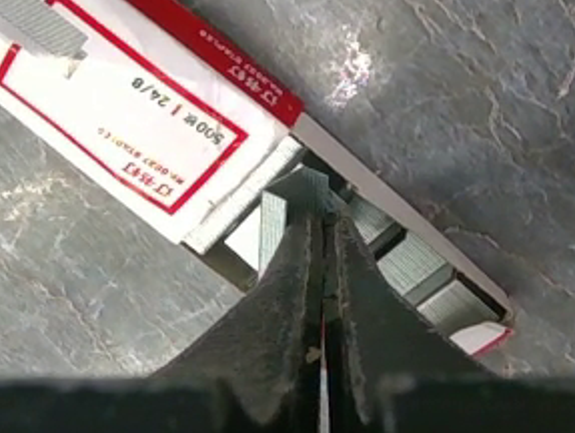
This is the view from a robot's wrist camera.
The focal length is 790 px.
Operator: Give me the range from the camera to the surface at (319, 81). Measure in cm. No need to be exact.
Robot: ~15 cm
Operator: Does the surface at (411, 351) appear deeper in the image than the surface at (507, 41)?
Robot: no
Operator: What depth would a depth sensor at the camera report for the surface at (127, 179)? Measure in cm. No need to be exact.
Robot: ~15 cm
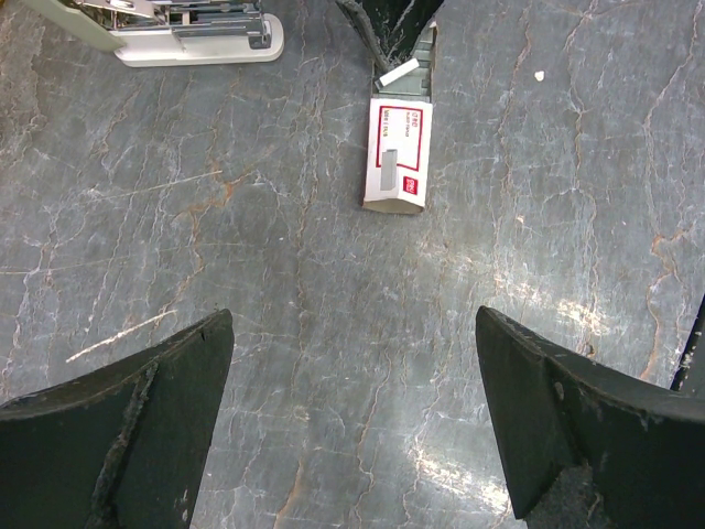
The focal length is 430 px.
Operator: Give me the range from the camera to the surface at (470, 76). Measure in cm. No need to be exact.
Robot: ~28 cm
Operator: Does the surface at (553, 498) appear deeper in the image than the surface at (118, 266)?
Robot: no
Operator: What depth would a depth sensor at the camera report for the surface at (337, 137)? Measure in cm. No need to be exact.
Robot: ~27 cm
